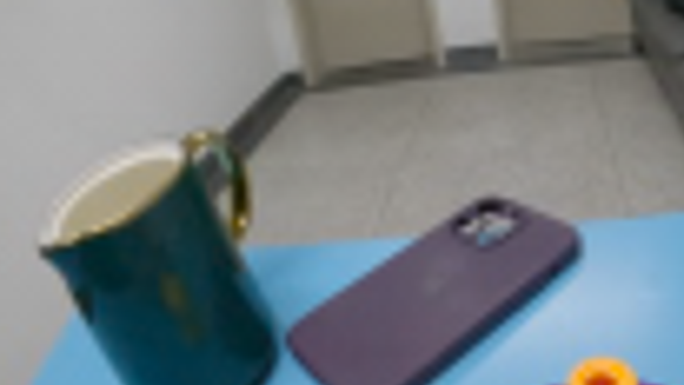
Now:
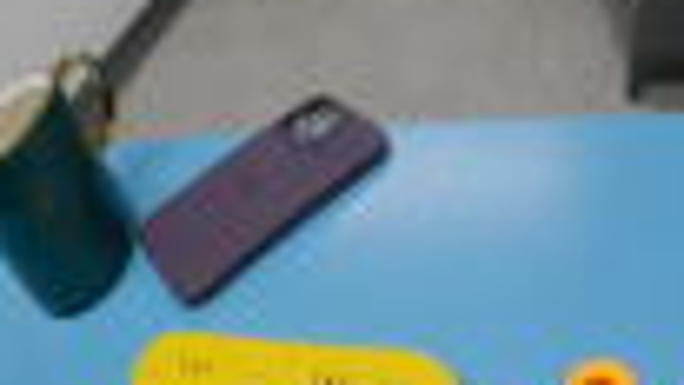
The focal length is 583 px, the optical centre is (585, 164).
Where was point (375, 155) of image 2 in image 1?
[568, 254]
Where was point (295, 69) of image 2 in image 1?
[378, 211]
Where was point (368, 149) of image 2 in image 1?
[561, 247]
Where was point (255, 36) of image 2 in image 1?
[333, 178]
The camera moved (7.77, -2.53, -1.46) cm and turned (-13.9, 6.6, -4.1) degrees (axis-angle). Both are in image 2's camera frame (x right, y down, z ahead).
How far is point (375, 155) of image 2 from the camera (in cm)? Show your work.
In image 1: (568, 254)
Lens distortion: too large to triangulate
Estimated depth: about 33.0 cm
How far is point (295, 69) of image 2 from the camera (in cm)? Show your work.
In image 1: (378, 211)
Lens distortion: too large to triangulate
Estimated depth: about 189.3 cm
